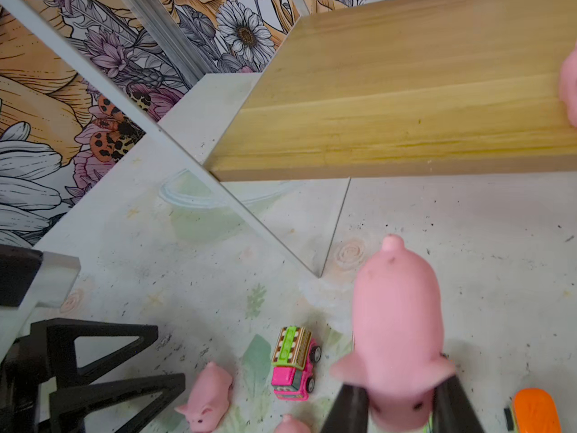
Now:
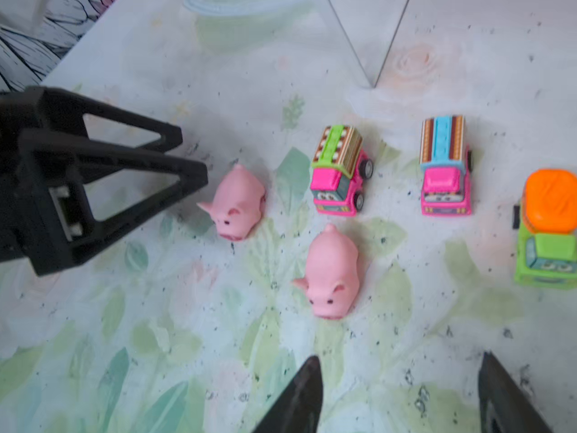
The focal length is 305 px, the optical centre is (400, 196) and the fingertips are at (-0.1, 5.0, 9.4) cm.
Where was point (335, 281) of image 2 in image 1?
out of view
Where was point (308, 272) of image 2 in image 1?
out of view
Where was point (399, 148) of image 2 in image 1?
[341, 331]
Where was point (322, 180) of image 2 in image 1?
[281, 377]
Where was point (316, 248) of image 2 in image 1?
out of view
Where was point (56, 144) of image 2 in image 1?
[73, 402]
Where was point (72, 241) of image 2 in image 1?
out of view
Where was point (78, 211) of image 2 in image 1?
out of view
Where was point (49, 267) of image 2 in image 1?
out of view
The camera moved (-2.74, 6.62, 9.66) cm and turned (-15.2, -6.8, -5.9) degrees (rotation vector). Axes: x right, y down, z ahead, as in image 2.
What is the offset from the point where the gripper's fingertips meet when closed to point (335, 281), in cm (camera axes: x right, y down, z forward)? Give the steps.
Same point in image 1: out of view, so can't triangulate
Depth ≈ 16.5 cm
Right of the camera ≈ -3.5 cm
Down from the camera ≈ 4.3 cm
Offset = (right, down, depth) - fingertips = (-3.5, 4.3, 16.5) - (-0.1, 5.0, 9.4) = (-3.4, -0.7, 7.1) cm
Is that point where the fingertips would close? no
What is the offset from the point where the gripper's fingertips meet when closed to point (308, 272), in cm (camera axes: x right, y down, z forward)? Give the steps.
Same point in image 1: out of view, so can't triangulate
Depth ≈ 17.2 cm
Right of the camera ≈ -5.1 cm
Down from the camera ≈ 4.0 cm
Offset = (right, down, depth) - fingertips = (-5.1, 4.0, 17.2) - (-0.1, 5.0, 9.4) = (-5.0, -1.0, 7.8) cm
Is that point where the fingertips would close? no
